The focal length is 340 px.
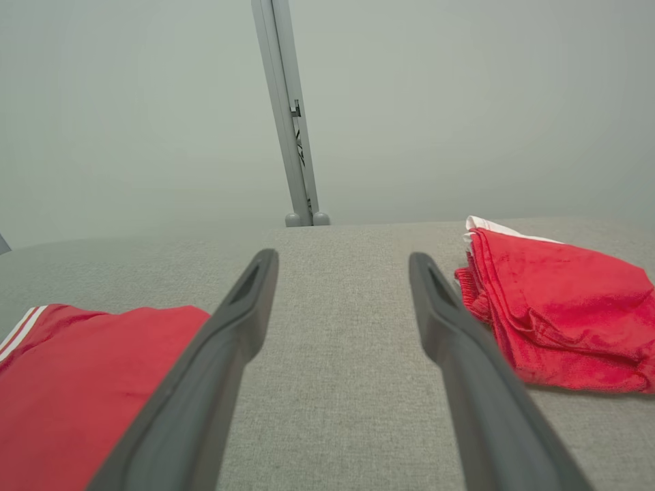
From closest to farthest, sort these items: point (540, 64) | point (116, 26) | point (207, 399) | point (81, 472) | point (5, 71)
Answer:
point (207, 399) → point (81, 472) → point (540, 64) → point (116, 26) → point (5, 71)

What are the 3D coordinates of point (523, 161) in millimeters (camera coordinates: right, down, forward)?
(402, -173, 661)

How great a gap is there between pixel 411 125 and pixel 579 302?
1.666 feet

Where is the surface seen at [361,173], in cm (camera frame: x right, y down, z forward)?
(7.6, -16.1, 74.8)

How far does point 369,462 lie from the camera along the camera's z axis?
8.50 inches

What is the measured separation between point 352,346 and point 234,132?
2.012ft

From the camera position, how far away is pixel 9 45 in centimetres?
73.5

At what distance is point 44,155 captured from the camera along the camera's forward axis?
0.881 metres

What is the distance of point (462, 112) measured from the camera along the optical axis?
0.638m

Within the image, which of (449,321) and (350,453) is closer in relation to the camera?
(449,321)

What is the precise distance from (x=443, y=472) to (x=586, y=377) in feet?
0.407

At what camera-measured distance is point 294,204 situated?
2.711 feet

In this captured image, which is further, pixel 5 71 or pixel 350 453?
pixel 5 71

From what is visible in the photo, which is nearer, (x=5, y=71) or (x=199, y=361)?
(x=199, y=361)

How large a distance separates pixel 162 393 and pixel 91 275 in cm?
48.9

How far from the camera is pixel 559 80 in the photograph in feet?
1.882

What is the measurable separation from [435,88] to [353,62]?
0.164m

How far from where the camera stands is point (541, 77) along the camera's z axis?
57.8 centimetres

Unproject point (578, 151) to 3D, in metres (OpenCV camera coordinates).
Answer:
(0.498, -0.188, 0.626)

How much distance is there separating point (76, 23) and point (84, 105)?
0.554 ft

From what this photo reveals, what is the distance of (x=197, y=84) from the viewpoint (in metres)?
0.710

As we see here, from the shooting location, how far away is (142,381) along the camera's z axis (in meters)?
0.261

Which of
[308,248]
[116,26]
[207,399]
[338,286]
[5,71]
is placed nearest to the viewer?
[207,399]
